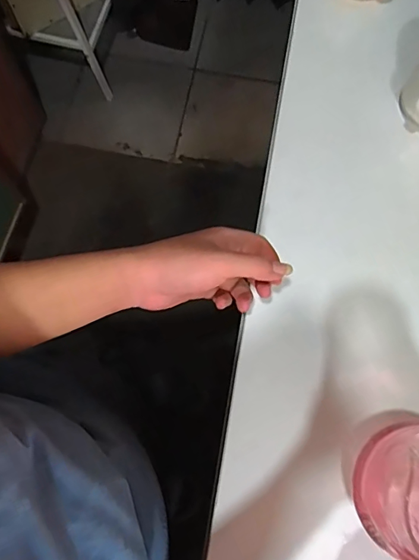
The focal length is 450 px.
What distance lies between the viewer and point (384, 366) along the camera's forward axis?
1.471ft

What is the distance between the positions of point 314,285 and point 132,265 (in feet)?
0.691

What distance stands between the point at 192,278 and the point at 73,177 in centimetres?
139.6

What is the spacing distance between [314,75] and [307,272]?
249mm

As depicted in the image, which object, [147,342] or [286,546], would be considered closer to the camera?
[286,546]

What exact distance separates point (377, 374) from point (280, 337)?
0.105m

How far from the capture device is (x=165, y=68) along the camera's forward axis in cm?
174.0

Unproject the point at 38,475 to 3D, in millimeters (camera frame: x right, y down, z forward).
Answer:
(-98, 114, 267)

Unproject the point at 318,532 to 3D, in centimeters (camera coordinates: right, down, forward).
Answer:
(10.0, 23.1, 40.0)

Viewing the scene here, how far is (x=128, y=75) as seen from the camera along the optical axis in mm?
1746

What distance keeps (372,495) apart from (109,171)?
1493mm

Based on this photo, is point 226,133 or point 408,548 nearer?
point 408,548

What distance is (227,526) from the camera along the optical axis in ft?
1.328

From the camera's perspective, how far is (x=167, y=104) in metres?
1.675

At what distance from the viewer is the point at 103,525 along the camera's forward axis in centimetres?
29.5

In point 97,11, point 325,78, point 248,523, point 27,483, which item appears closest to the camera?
point 27,483

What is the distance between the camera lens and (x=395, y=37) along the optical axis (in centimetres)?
56.7

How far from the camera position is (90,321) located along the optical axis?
38.1cm

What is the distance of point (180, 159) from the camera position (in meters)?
1.629

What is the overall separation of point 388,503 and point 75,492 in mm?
217

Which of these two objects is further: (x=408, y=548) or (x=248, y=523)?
(x=248, y=523)

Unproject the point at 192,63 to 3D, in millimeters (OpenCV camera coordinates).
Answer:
(-58, -805, 1742)

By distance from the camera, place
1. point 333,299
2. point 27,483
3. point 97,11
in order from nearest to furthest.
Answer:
point 27,483 → point 333,299 → point 97,11
